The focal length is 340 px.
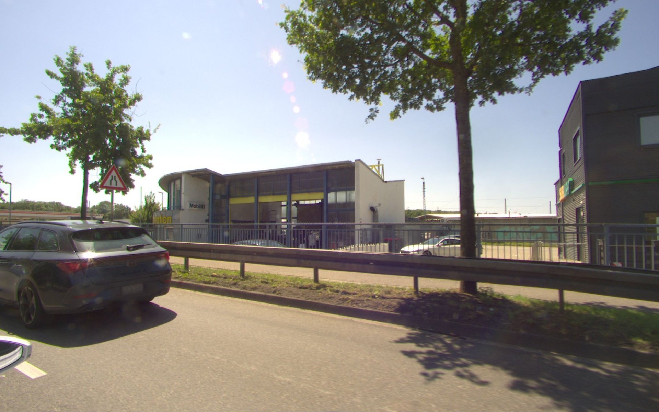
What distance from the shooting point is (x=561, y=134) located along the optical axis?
63.4 ft

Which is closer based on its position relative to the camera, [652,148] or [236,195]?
[652,148]

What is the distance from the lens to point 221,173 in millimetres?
27519

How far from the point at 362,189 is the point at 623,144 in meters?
13.4

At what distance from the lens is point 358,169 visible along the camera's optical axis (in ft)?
73.7

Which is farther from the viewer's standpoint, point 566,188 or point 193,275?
point 566,188

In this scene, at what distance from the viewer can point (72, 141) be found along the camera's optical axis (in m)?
10.3

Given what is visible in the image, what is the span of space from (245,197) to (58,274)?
23192 millimetres

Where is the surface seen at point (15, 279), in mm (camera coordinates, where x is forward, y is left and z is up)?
(4751, 4424, -919)

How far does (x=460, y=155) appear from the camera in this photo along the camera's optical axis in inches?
210

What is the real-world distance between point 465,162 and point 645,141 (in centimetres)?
1193

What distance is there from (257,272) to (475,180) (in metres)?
5.95

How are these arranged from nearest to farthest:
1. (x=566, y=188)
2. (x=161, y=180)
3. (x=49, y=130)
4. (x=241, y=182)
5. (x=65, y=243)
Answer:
(x=65, y=243)
(x=49, y=130)
(x=566, y=188)
(x=241, y=182)
(x=161, y=180)

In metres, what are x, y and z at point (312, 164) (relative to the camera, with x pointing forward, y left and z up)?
(23.62, 1.21, 3.20)

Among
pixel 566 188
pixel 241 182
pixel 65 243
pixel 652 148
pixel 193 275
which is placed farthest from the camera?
pixel 241 182

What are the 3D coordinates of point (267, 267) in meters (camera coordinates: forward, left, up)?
(9.96, 1.84, -1.58)

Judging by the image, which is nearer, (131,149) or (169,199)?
(131,149)

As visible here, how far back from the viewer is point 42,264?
450cm

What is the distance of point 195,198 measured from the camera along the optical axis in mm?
27901

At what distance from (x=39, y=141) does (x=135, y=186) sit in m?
3.34

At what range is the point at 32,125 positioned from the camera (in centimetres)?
1080

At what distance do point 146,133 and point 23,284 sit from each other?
9.43 meters

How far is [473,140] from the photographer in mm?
5320
